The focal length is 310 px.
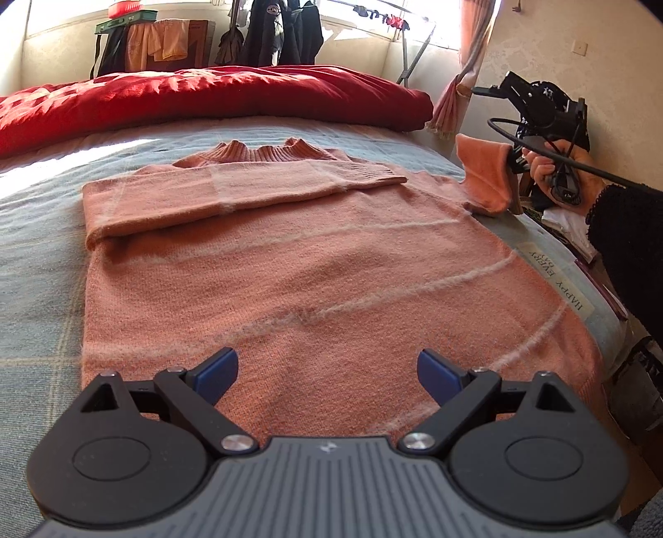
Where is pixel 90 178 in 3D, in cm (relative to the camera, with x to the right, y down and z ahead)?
(-34.1, -14.5, 32.8)

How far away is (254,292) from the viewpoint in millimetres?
213

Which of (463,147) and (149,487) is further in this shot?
(463,147)

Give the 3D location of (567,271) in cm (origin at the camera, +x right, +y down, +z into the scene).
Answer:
(39.4, -1.4, 39.7)

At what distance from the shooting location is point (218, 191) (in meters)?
0.297

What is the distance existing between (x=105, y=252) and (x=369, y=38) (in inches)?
113.02

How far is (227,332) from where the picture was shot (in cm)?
18.3

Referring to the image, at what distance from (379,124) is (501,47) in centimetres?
132.2

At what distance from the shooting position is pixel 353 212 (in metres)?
0.324

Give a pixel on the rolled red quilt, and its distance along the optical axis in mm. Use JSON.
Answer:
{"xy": [199, 99], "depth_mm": 560}

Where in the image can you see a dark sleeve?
(621, 231)

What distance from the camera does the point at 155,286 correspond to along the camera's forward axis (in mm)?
200

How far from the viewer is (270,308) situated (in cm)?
20.2

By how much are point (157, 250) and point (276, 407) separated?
162 mm

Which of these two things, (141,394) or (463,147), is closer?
(141,394)

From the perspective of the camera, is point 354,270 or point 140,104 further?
point 140,104

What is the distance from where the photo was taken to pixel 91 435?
0.052m

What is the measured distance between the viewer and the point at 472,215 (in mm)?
430

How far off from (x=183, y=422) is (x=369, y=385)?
12.4 cm
